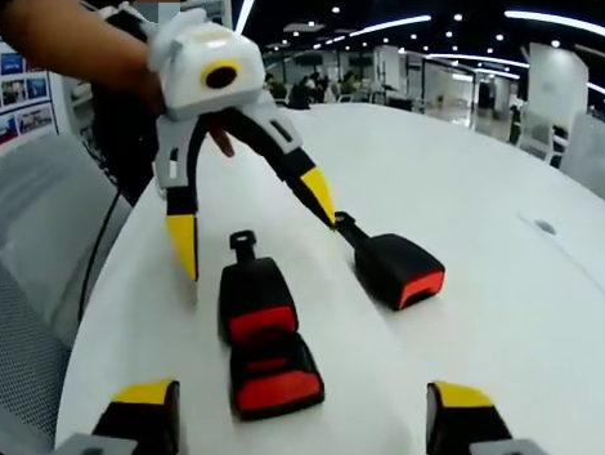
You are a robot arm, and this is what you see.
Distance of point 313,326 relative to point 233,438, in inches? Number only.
3.8
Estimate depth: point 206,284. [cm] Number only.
23.1
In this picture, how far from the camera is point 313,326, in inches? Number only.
7.3
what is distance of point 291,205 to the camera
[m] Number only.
0.355
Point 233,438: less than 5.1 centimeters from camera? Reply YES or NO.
NO
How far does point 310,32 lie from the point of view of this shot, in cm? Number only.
513.7
